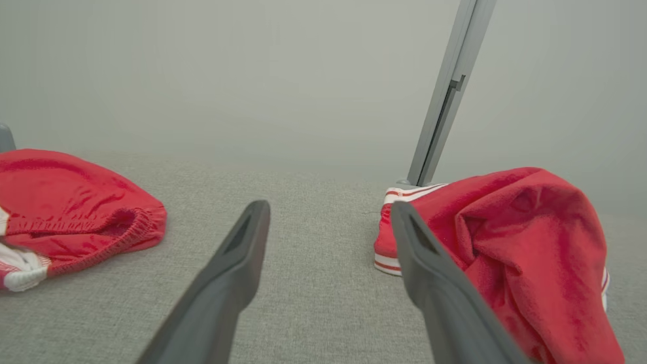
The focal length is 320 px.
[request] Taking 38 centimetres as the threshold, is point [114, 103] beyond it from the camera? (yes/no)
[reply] yes
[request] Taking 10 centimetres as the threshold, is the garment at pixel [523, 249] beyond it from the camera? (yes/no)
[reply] yes
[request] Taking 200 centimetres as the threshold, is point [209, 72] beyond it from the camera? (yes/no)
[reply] no
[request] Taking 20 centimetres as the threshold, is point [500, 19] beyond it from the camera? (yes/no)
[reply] yes
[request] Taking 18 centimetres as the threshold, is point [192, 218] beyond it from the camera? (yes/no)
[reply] yes
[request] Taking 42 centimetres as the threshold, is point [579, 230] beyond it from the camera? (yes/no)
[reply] no
